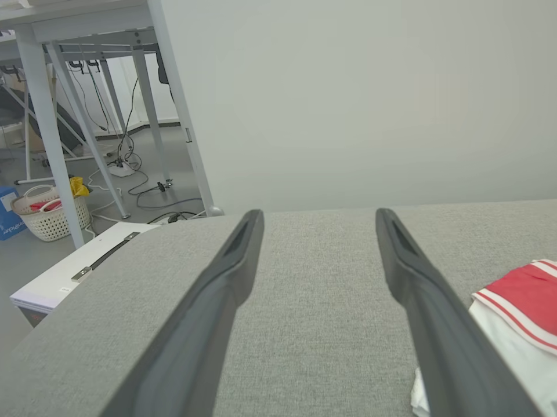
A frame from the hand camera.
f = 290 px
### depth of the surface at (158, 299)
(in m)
It's roughly 0.324 meters from the lens.

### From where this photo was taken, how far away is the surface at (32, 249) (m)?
About 1.231 meters from the camera.

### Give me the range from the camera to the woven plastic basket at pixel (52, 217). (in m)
That's 1.215 meters.

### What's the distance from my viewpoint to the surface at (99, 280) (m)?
I'd estimate 0.390 meters.

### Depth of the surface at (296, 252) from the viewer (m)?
Around 0.352 meters.

